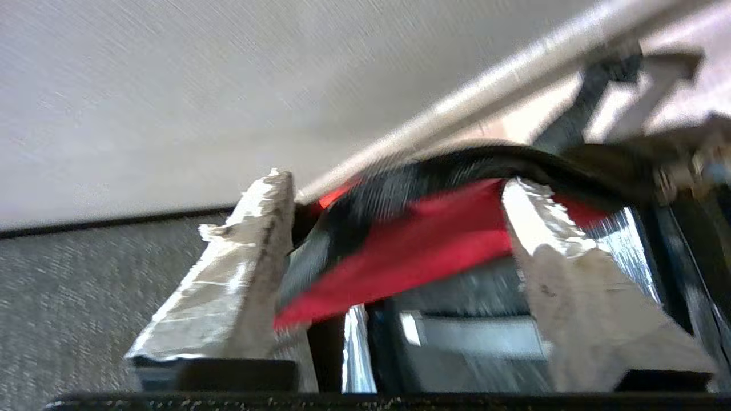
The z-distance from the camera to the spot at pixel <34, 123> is 26 centimetres.
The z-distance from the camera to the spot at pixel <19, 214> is 45 centimetres.
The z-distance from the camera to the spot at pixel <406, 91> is 34 centimetres.
